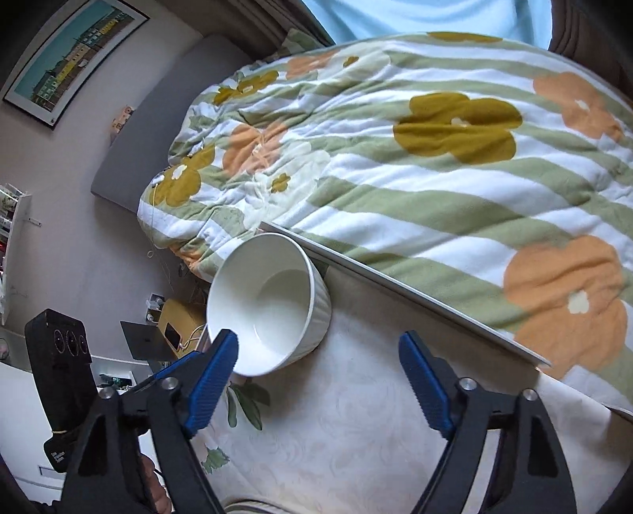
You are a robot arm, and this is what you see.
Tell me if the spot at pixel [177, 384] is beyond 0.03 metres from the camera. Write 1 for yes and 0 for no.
1
